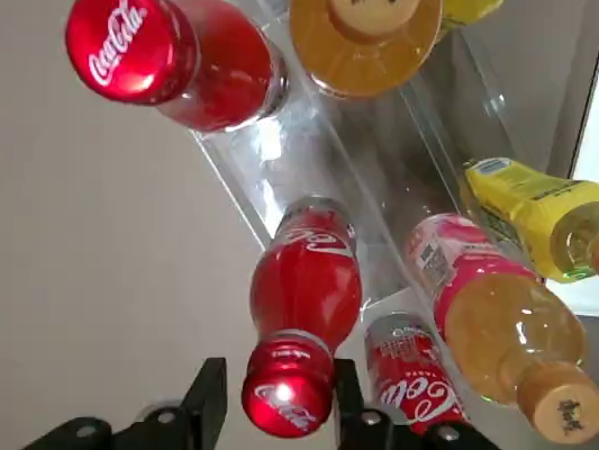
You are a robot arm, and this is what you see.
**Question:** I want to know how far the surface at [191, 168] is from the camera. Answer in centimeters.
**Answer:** 45.4 cm.

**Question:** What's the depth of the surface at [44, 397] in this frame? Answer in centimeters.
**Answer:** Roughly 54.2 cm.

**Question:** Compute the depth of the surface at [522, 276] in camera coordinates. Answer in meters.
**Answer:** Roughly 0.243 m from the viewpoint.

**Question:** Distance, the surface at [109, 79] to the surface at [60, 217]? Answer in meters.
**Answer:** Roughly 0.431 m in a straight line.

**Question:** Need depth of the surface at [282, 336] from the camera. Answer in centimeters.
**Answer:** Somewhere near 14.1 cm.

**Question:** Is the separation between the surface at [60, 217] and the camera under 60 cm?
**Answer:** yes

